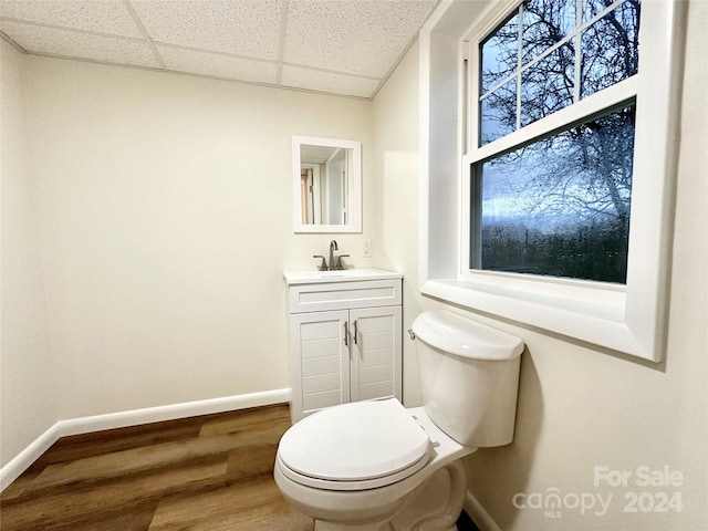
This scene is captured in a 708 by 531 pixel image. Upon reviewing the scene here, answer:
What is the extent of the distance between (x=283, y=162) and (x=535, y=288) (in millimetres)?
1665

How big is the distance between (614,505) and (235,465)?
1.48 metres

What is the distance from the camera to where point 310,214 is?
2020 mm

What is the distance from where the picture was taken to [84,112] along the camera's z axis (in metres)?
1.61

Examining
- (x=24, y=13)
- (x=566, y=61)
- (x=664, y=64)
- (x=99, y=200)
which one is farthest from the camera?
(x=99, y=200)

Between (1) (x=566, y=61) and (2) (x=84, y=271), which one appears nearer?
(1) (x=566, y=61)

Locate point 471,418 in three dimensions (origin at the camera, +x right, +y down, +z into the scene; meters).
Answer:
(0.38, 0.50, 0.92)

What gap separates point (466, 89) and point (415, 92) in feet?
0.87

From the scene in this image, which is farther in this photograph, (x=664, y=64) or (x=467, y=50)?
(x=467, y=50)

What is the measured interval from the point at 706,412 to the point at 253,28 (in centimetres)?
201

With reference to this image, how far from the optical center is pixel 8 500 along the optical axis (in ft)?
4.01

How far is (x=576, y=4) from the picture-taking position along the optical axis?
2.93 feet

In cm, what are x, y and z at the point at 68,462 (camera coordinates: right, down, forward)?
(-146, 101, 145)

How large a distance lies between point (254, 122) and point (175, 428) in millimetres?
1997

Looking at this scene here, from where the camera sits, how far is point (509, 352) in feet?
2.83

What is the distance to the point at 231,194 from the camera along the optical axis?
186 centimetres

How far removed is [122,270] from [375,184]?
173cm

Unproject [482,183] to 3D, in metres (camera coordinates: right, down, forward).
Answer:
(0.59, -0.38, 1.30)

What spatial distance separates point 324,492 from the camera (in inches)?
30.5

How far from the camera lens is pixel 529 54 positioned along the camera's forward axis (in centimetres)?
107

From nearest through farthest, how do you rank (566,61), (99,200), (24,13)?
(566,61) < (24,13) < (99,200)

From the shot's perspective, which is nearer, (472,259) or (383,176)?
(472,259)

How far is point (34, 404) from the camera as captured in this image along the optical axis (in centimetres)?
150
